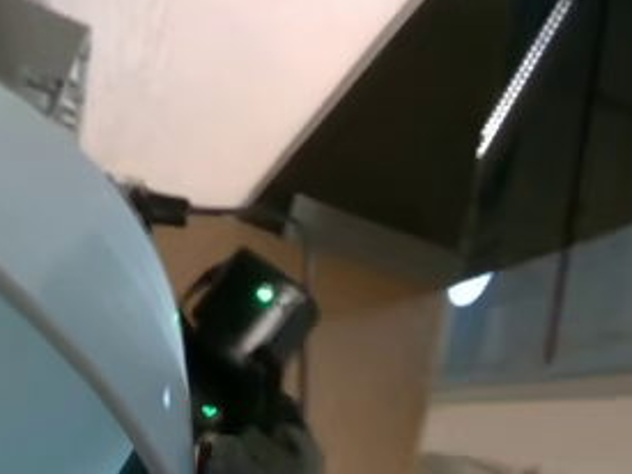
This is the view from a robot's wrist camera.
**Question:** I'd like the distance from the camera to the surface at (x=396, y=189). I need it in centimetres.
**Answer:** It's roughly 236.2 centimetres from the lens.

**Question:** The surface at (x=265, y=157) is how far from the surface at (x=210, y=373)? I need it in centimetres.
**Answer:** About 62.1 centimetres.

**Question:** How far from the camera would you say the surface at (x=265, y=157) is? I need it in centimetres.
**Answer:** It's roughly 107.5 centimetres from the lens.

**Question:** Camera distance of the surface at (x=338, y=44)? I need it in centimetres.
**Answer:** Close to 76.4 centimetres.

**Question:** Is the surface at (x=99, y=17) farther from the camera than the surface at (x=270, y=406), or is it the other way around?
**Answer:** The surface at (x=99, y=17) lies farther out.

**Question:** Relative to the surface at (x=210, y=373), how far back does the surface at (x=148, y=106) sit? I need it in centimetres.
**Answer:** The surface at (x=148, y=106) sits 49.8 centimetres further back.

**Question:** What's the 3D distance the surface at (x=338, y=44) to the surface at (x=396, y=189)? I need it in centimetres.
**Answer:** That's roughly 161.2 centimetres.

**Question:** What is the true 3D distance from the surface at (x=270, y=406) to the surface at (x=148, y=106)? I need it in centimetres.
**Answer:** Approximately 60.4 centimetres.

